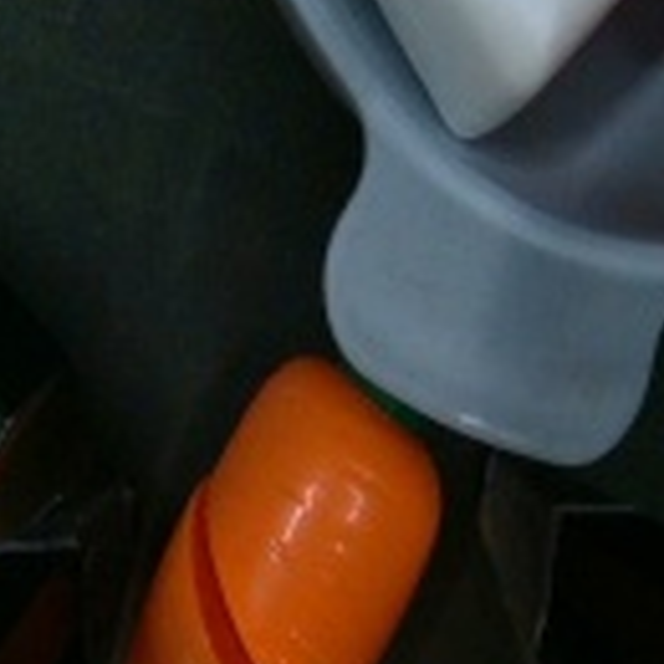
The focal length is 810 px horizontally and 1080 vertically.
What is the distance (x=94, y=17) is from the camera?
0.452 ft

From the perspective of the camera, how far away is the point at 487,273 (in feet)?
0.32

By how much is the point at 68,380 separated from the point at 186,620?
0.04 metres

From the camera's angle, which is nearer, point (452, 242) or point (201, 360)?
point (452, 242)

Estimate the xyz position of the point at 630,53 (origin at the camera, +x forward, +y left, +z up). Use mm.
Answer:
(127, -45, 31)

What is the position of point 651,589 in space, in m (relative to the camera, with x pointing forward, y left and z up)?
(0.097, -0.038, -0.023)

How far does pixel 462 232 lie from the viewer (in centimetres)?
9.5

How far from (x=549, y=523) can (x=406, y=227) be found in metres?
0.05

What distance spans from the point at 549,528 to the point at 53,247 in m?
0.09

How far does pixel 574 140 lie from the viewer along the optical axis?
0.12 m

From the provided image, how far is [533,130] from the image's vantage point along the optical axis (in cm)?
12.4

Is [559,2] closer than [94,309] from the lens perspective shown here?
Yes

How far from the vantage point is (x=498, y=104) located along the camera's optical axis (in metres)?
0.11

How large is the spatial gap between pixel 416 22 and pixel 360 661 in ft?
0.24

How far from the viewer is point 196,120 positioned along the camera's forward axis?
14.1 cm

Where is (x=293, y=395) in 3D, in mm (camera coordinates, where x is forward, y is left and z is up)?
(129, 6, -8)

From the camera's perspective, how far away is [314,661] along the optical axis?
0.12 metres

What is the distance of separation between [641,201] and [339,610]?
0.06m

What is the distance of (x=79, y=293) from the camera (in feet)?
0.47

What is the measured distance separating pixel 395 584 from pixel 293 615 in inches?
0.67

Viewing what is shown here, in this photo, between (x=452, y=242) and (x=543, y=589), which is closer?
(x=452, y=242)
